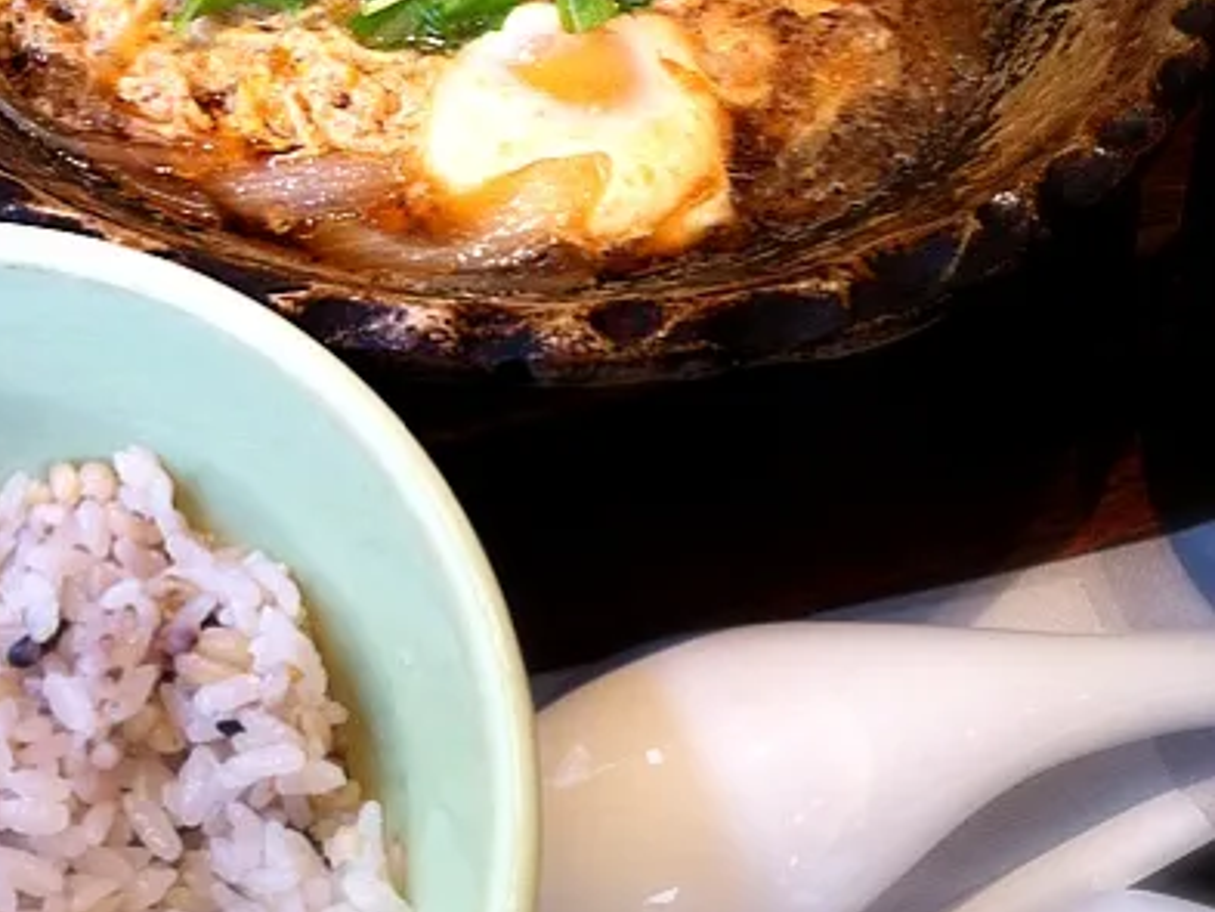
1. Give an estimate of the distance between point <264, 106> and the egg in pot @ <579, 134>. Report lengths in cm.
around 5.6 cm
2. Under 20 cm from the camera, the egg in pot @ <579, 134>? Yes or no?
no
3. Point <879, 131> — depth? Report lengths in cm.
around 49.5 cm
4. Could you check which is nearer to the camera, point <1108, 140> or point <428, 669>?
point <428, 669>
